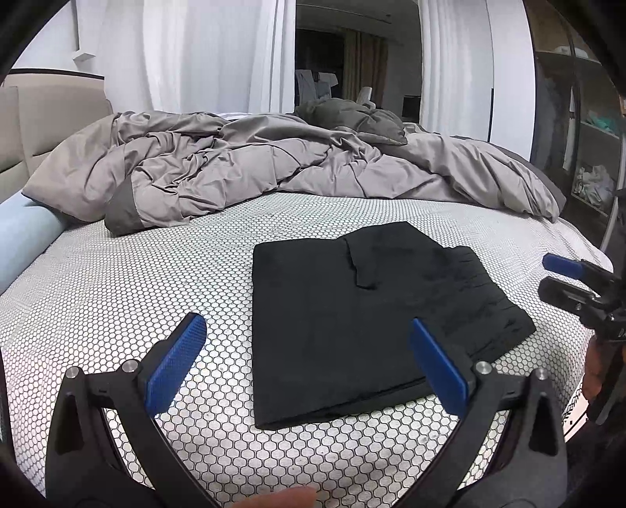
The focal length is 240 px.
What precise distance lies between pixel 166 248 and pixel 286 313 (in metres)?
0.315

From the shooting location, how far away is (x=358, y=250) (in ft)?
1.250

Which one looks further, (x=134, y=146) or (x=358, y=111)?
(x=358, y=111)

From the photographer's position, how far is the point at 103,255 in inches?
15.65

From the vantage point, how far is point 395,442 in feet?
0.470

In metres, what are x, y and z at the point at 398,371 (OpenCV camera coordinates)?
(0.085, 0.115, 0.193)

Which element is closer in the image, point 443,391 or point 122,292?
point 443,391

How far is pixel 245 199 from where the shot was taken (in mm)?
639

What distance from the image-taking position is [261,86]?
142.0 cm

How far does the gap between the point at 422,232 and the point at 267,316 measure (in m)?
0.338

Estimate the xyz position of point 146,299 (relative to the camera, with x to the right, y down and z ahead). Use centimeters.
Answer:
(-24.3, 7.6, 29.7)

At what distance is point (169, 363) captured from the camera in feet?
0.231

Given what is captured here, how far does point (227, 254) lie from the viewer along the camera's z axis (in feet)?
1.358

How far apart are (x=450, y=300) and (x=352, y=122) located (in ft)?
2.392

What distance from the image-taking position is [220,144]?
75.5cm

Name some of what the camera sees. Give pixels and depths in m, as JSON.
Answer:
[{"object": "hex-patterned bed sheet", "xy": [117, 297], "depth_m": 0.291}, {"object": "rumpled grey duvet", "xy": [274, 168], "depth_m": 0.681}]

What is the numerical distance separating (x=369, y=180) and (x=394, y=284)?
17.89 inches

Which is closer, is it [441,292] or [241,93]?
[441,292]
